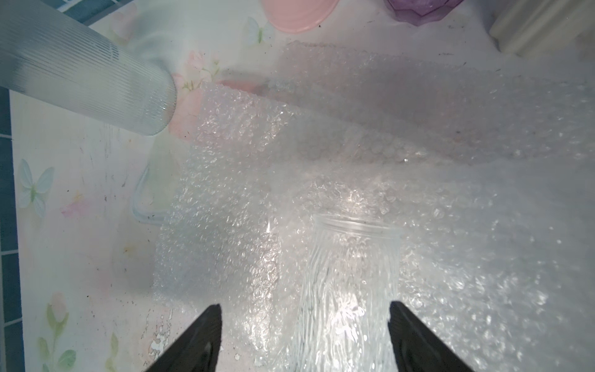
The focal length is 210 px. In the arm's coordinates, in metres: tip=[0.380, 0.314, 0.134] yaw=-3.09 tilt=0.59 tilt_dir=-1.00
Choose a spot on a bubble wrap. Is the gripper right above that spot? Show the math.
Bubble wrap: at (494, 221)
Spot straight below the gripper: (339, 252)
Gap right in the image ≈ 0.127 m
Gap up in the image ≈ 0.033 m
Image right, in the arm's axes = (cos(yaw), sin(yaw)) = (cos(-3.09), sin(-3.09)) = (-0.999, -0.052)
Image up, in the arm's axes = (-sin(yaw), cos(yaw)) = (0.052, -0.999)
Move = gap right × image right + gap up × image up = 0.127 × (-0.999, -0.052) + 0.033 × (0.052, -0.999) = (-0.125, -0.040) m
New position = tip + move = (0.380, 0.314) + (-0.125, -0.040) = (0.255, 0.274) m
Length of the move = √((-0.125)² + (-0.040)²) = 0.131 m
Lined up (within 0.02 m)? 0.131 ≥ 0.02, so no
